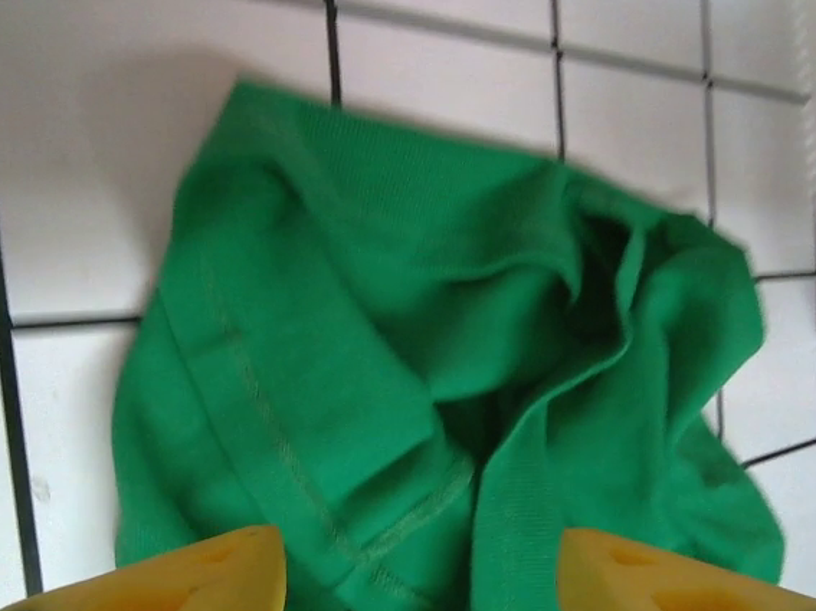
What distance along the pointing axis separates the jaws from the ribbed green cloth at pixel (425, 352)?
10.3 cm
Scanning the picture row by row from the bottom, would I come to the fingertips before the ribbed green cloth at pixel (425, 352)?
Yes
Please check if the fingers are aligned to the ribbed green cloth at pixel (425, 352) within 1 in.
Yes
